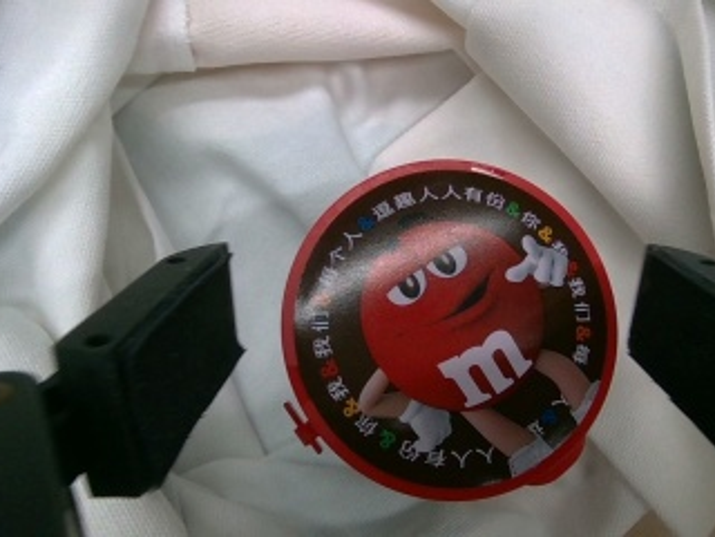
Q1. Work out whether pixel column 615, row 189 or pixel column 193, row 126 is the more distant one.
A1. The more distant is pixel column 193, row 126.

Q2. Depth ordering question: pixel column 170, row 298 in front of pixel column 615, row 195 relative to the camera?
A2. Yes.

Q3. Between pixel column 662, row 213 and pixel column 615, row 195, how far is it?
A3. About 1.4 cm, straight-line.

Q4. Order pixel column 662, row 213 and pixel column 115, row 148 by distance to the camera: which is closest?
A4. Pretty sure it's pixel column 662, row 213.

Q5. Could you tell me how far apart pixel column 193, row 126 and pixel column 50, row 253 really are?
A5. I get 6.6 cm.

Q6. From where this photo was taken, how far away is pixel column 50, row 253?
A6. Pixel column 50, row 253 sits about 13.3 cm away.

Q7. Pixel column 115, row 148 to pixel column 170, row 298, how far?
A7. Around 11.7 cm, point to point.

